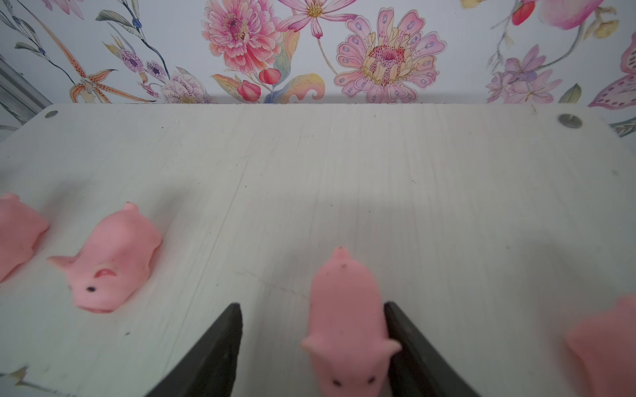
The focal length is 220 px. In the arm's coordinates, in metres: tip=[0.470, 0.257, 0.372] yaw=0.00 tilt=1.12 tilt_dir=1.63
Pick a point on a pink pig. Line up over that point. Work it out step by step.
Pink pig: at (107, 272)
Where the gripper would land: (314, 320)
Error right in the image ~ -0.093 m
Error up in the image ~ 0.015 m
Image right, in the arm's axes = (cos(yaw), sin(yaw)) = (cos(0.00), sin(0.00)) = (1.000, 0.000)
Image up, in the arm's axes = (-sin(yaw), cos(yaw)) = (0.000, 1.000)
Move = error right * image right + error up * image up = -0.093 * (1.000, 0.000) + 0.015 * (0.000, 1.000) = (-0.093, 0.015) m
Goal = tip + move = (0.470, 0.257) + (-0.093, 0.015) = (0.377, 0.272) m
Length of the move = sqrt((-0.093)**2 + 0.015**2) = 0.094 m
Already lined up (within 0.02 m)? 0.094 >= 0.02, so no
